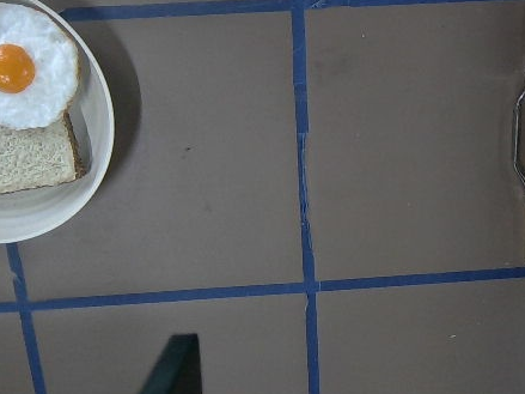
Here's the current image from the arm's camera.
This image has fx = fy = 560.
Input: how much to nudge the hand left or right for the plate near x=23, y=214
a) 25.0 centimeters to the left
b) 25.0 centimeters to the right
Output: a)
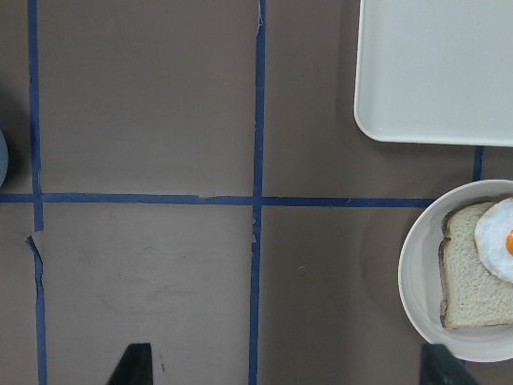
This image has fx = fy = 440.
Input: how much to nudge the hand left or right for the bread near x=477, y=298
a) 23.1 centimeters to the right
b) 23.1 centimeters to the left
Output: a)
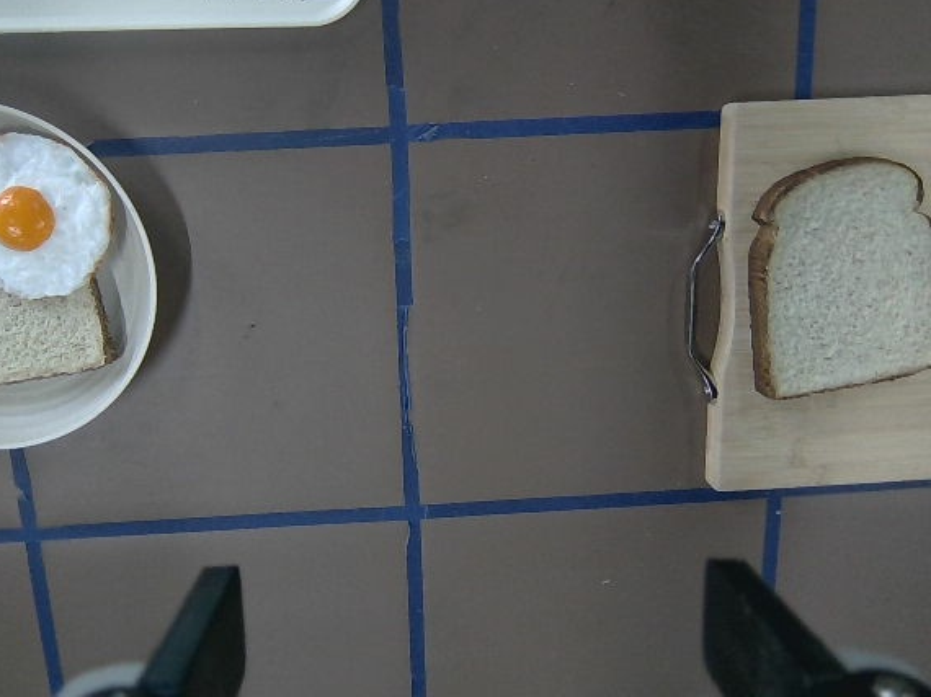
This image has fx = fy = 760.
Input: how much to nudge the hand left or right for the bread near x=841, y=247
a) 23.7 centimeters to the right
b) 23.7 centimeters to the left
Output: a)
